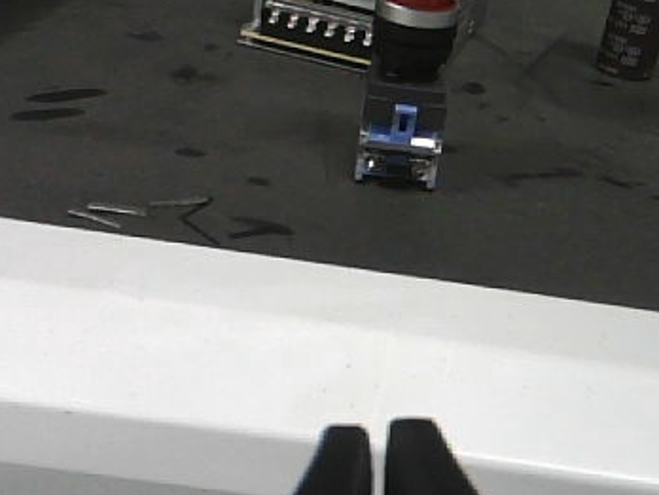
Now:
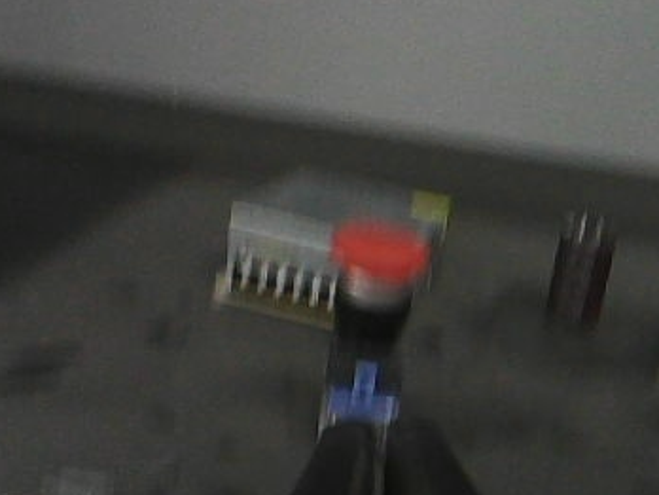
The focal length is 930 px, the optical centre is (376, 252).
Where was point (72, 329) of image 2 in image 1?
[93, 72]
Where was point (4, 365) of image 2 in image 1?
[24, 103]
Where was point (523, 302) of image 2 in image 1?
[573, 53]
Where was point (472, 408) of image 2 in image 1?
[517, 150]
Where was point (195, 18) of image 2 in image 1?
out of view
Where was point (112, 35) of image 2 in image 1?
out of view
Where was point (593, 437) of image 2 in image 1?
[646, 176]
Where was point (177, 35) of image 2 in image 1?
out of view
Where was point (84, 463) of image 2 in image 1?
[111, 193]
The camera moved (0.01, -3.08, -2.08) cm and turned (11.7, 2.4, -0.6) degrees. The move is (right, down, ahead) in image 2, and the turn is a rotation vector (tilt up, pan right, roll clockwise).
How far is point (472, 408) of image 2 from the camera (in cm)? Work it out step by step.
Match in image 1: (517, 150)
Lens distortion: small
Without the rotation = (517, 150) rotated by (-11.7, -2.4, 0.6) degrees = (477, 342)
Disparity in y = 342 - 408 = -66 px
Pixels from centre = 342 - 252 = 90 px
Depth = (focal length · move down - pixels from centre · move ahead) / disparity = (930 · (-3.08) - 90 · (-2.08)) / (-66) = (-2864.4 - (-187.2)) / (-66) = -2677.2 / (-66) = 40.6 cm
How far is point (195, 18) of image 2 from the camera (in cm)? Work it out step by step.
Match in image 1: out of view, so can't triangulate
Depth ≈ 96.0 cm
